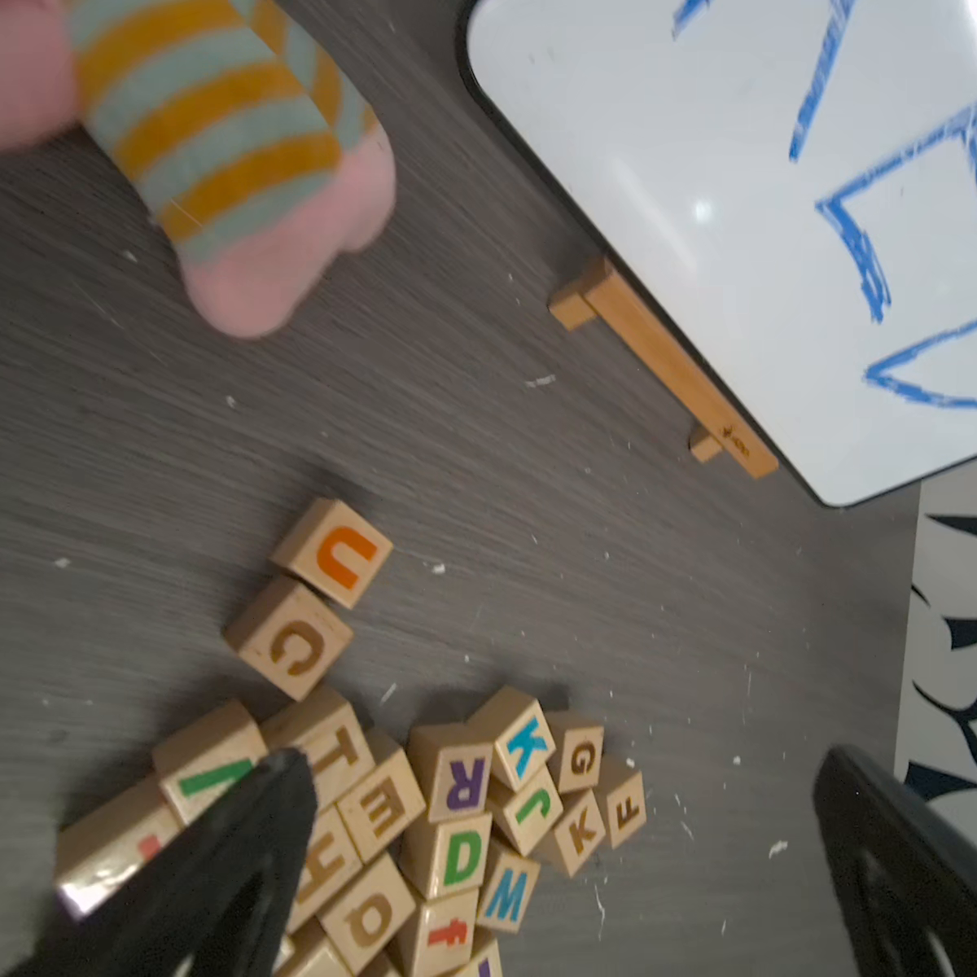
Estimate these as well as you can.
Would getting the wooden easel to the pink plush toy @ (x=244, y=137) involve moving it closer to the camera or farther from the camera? closer
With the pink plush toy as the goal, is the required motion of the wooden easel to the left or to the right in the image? left
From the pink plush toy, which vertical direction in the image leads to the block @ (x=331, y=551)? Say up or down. down
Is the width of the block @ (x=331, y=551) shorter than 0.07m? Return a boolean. true
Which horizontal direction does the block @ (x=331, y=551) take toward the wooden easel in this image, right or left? right
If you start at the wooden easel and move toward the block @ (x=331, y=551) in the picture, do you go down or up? down
